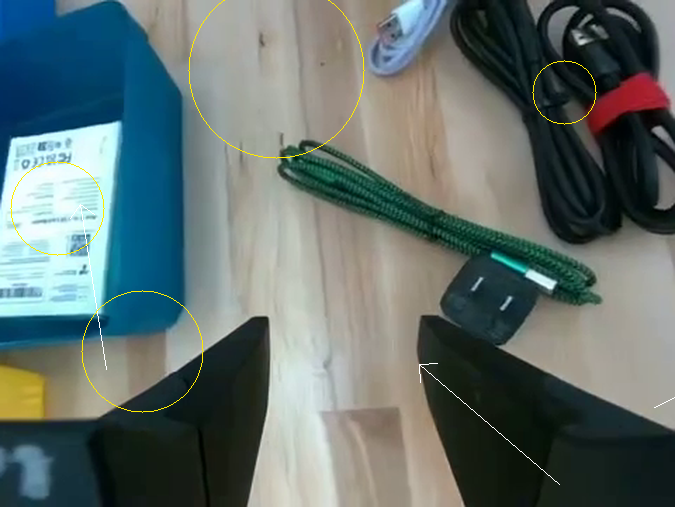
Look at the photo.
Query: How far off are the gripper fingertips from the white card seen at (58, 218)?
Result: The white card seen at (58, 218) is 8.8in away.
